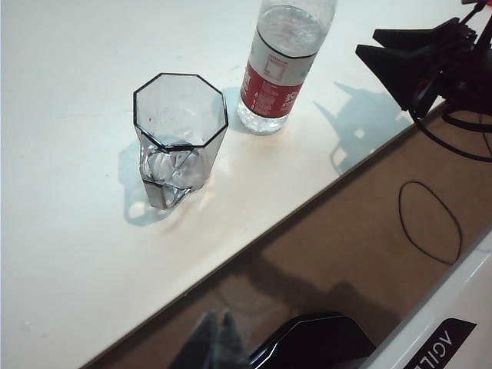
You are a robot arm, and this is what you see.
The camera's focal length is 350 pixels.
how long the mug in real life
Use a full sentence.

From one end to the other, the mug is roughly 115mm.

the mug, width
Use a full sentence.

In reality, the mug is 70mm wide.

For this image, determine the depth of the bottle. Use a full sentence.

The depth of the bottle is 331mm.

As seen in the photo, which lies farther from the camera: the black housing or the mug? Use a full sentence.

Of the black housing and the mug, the one with the larger depth is the black housing.

